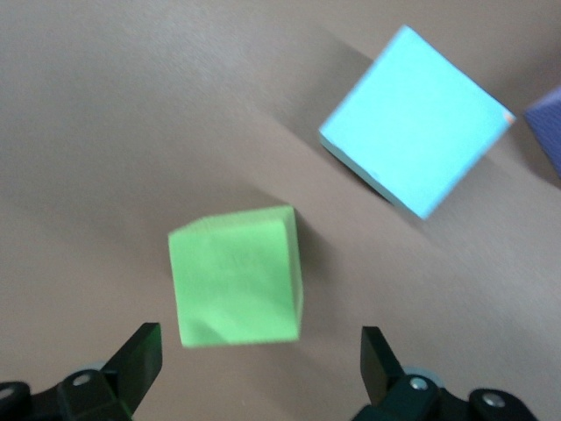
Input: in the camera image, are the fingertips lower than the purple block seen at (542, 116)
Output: Yes
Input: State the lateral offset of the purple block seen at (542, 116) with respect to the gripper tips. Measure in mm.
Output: 150 millimeters to the right
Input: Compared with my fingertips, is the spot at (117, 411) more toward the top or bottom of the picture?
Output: Bottom
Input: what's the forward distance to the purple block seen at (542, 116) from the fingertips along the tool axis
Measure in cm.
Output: About 2.8 centimeters
